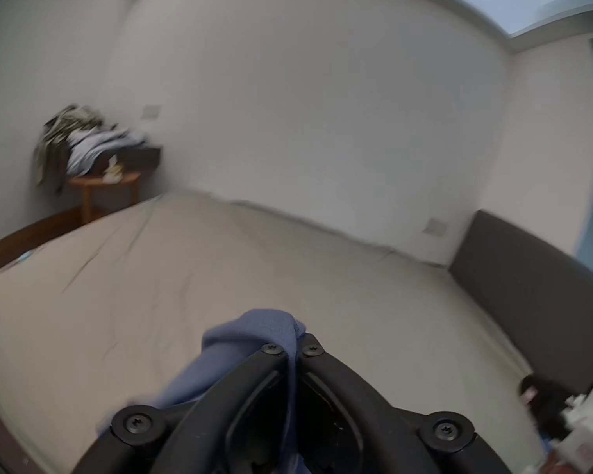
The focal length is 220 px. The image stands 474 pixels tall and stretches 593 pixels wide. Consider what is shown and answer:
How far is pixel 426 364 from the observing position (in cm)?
53.2

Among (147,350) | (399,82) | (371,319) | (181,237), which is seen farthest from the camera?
(399,82)

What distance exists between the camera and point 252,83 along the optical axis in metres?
1.141

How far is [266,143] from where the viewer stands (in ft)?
4.167

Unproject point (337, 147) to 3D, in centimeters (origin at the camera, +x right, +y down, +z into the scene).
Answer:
(24.4, -53.3, 123.9)

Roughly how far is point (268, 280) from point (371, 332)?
14.93 inches

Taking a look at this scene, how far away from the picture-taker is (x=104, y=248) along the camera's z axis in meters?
0.580

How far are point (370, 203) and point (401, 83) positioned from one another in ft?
2.629

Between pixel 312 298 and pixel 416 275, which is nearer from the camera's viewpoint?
pixel 312 298

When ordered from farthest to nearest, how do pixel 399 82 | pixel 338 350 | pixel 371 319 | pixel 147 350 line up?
pixel 399 82 → pixel 371 319 → pixel 338 350 → pixel 147 350

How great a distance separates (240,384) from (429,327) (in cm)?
89.1

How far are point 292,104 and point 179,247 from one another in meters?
1.016

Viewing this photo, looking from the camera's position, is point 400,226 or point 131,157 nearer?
point 131,157

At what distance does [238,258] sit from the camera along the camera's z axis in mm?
815

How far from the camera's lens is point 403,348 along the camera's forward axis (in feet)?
1.923

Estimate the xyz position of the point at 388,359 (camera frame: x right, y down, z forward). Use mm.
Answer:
(261, 348, 533)

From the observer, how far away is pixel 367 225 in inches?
54.57

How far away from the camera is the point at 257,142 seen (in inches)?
50.15

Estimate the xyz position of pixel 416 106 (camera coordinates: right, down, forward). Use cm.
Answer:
(73.6, -80.1, 108.4)

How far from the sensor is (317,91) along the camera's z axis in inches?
44.45

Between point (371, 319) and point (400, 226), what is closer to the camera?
point (371, 319)

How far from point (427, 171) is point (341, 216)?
64.1cm

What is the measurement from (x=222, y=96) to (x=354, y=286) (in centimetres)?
134.1
